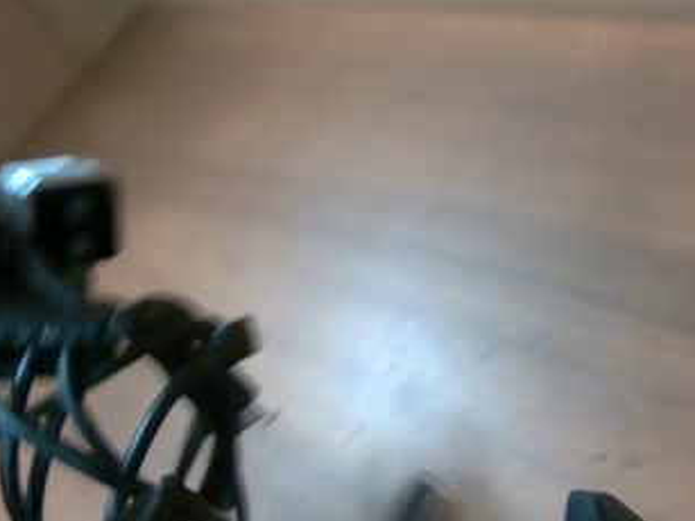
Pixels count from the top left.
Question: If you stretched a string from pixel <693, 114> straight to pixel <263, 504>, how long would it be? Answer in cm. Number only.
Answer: 37.4

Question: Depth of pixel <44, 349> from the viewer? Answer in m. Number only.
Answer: 0.242

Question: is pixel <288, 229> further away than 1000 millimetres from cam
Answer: no

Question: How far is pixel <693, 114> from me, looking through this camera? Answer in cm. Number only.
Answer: 46.9

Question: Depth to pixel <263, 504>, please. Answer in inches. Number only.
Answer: 18.3

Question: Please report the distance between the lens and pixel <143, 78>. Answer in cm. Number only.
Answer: 85.1

